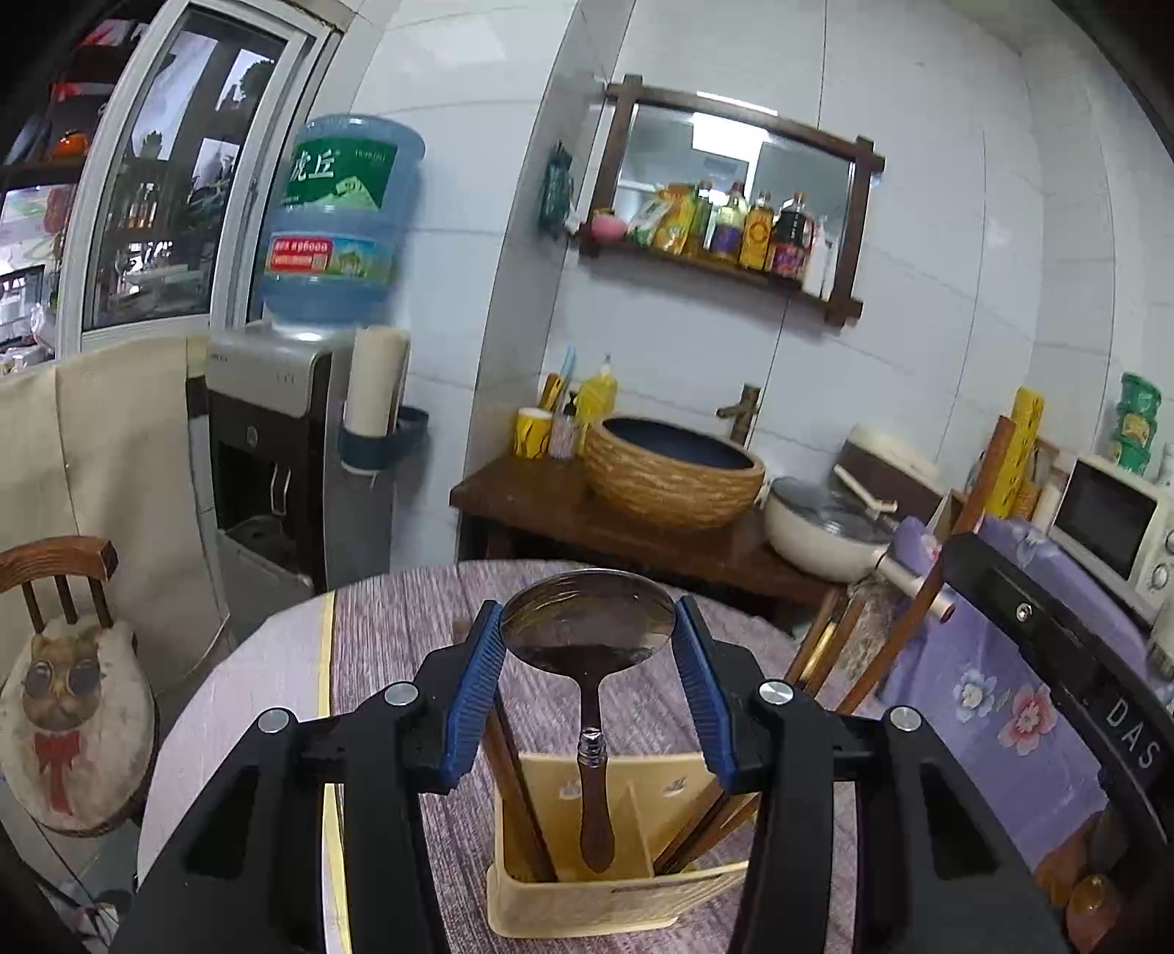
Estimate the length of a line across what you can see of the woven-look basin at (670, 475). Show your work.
Real size ≈ 33.9 cm
Edge pixels: (584, 450), (752, 500)
Apparent size = sqrt((752 - 584)^2 + (500 - 450)^2) = 175 px
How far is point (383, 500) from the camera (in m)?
0.880
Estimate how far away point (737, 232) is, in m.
0.898
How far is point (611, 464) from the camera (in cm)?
81.8
